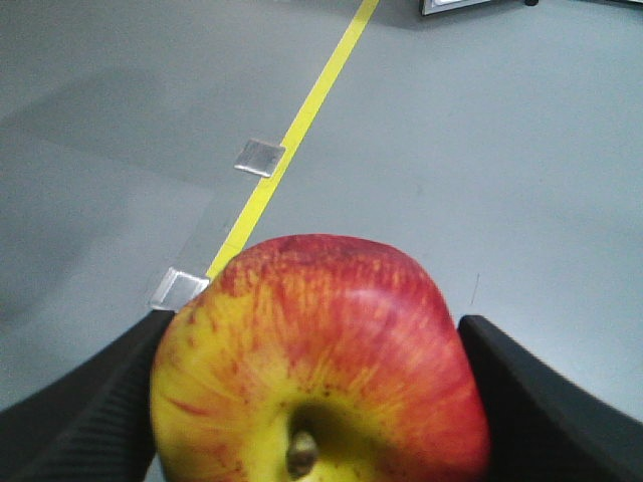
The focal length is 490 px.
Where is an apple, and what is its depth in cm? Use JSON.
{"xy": [315, 366], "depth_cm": 9.4}
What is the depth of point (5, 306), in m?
1.267
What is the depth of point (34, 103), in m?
1.665
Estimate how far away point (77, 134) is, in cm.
157.1
